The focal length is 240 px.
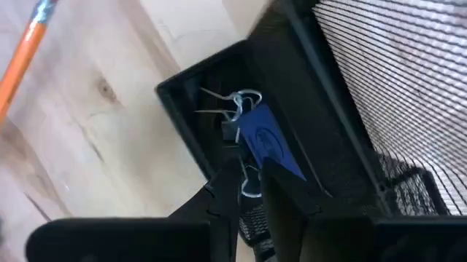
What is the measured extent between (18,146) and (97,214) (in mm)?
71

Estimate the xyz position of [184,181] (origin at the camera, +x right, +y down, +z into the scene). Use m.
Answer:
(-0.036, 0.038, 0.178)

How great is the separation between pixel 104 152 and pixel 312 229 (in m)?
0.159

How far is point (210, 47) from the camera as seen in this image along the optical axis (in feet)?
0.538

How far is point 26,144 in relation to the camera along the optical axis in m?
0.161

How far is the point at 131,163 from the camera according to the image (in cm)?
17.3

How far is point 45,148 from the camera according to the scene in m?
0.163

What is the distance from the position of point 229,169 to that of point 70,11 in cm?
15.3

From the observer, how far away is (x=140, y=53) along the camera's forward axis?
15.9cm

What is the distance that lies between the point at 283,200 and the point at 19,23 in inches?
7.55

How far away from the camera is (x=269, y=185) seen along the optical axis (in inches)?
3.46

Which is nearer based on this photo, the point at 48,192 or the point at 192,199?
the point at 192,199

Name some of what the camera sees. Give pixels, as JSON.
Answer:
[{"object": "blue binder clip", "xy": [264, 138]}]

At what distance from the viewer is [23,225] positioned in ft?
0.558

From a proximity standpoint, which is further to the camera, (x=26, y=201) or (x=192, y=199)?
(x=26, y=201)

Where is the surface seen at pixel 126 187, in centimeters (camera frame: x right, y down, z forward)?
(-7.9, 4.2, 17.5)

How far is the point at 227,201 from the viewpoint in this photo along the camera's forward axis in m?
0.066
